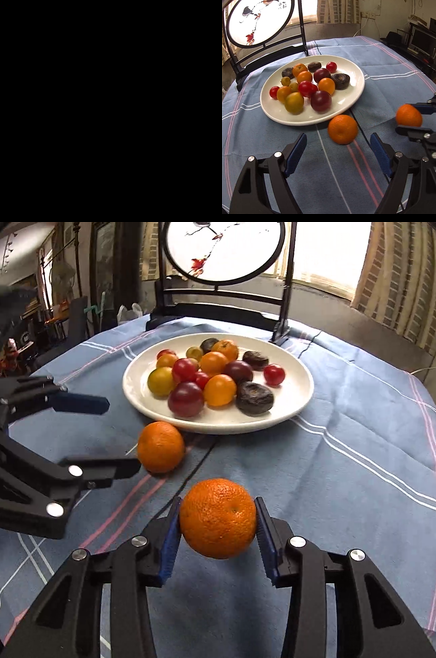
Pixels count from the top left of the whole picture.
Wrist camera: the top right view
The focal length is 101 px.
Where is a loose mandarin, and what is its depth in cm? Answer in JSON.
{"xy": [342, 129], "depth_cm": 13.6}
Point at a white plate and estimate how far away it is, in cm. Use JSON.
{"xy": [353, 102], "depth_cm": 16.6}
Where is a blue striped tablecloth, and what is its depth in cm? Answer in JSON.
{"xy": [389, 74], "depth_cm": 28.8}
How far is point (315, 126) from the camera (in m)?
0.179
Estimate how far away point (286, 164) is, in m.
0.064
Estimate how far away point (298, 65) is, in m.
0.239
